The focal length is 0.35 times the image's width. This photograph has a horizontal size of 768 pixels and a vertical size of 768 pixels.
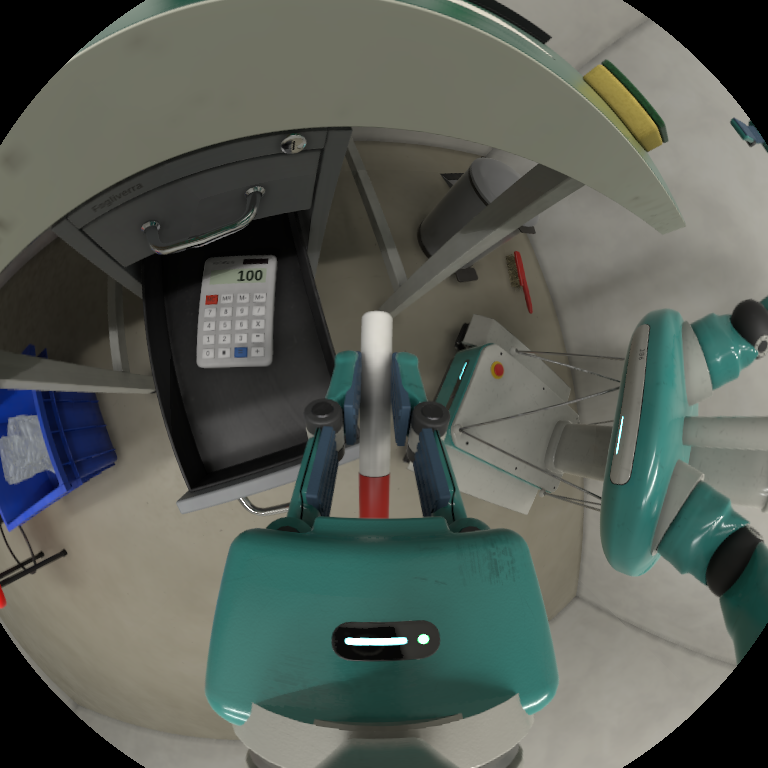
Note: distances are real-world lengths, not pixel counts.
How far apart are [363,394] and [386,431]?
0.90 inches

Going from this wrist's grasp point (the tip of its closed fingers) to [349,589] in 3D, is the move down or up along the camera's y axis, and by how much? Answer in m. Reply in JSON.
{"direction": "down", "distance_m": 0.037}

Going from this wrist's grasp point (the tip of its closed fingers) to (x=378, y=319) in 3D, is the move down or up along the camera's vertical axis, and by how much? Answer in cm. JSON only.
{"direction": "up", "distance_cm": 3.5}

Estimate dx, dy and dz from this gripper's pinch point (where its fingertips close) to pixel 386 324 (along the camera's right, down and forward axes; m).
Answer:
(0.005, -0.033, 0.006)

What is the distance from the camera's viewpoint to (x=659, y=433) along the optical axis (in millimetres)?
226

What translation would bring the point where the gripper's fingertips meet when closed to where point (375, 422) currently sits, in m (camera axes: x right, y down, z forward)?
(0.000, 0.018, 0.003)

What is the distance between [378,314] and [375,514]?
0.356 feet

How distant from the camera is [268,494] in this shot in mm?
686

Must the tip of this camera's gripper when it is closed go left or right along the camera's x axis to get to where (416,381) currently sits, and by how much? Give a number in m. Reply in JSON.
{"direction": "right", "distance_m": 0.018}

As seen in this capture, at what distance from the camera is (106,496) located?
19.55 inches

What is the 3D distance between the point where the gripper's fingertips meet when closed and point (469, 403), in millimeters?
552

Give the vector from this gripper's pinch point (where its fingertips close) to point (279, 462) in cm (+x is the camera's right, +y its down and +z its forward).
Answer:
(-10.5, 8.1, 12.7)

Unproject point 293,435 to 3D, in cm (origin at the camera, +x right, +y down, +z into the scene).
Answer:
(-11.4, 6.5, 32.6)

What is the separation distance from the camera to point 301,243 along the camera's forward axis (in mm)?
279

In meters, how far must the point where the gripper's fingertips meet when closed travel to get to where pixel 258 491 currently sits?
0.19

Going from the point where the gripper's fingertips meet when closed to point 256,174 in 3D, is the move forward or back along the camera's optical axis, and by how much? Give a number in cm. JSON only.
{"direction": "forward", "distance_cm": 3.5}

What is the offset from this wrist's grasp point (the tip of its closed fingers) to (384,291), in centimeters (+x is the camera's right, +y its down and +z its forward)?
(0.6, -29.1, 68.4)

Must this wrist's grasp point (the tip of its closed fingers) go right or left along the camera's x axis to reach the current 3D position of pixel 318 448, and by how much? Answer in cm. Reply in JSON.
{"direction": "left", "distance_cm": 1.8}

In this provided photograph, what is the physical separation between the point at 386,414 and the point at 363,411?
1.2cm

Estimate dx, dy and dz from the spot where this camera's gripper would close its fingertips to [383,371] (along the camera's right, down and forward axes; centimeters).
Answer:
(0.4, -0.8, 0.4)
